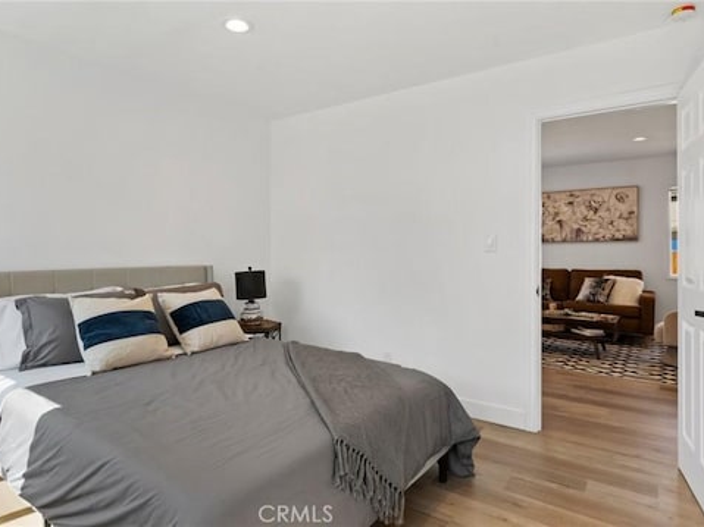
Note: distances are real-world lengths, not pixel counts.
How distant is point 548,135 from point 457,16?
303 cm

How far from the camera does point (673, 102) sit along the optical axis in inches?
108

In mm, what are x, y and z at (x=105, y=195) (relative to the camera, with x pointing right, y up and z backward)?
(-1692, 463, -3132)

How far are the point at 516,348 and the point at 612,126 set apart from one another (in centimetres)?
302

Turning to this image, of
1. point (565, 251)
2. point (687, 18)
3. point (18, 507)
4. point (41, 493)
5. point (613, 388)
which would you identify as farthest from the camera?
point (565, 251)

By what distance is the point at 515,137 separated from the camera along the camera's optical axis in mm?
3211

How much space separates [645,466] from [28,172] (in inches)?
154

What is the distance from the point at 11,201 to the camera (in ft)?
8.73

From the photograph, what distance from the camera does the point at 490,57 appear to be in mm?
3109

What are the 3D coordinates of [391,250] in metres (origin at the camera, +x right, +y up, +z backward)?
(0.32, 0.11, -3.79)

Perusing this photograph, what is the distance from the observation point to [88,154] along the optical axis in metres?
3.04

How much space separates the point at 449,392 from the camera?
244cm

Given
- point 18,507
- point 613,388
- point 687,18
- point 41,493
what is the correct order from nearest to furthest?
1. point 41,493
2. point 18,507
3. point 687,18
4. point 613,388

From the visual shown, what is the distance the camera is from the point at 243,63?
3.15 metres

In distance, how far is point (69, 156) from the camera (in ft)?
9.63

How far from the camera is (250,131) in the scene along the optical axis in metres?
4.28

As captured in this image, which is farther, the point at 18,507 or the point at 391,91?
the point at 391,91

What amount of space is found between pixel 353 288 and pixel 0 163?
2593mm

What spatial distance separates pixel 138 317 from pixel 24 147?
1.28 meters

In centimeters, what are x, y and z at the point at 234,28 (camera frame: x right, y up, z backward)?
(-67, 134, -264)

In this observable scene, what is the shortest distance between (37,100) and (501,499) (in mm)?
3425

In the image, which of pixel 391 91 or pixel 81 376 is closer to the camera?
pixel 81 376

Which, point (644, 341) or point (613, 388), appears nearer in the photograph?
point (613, 388)
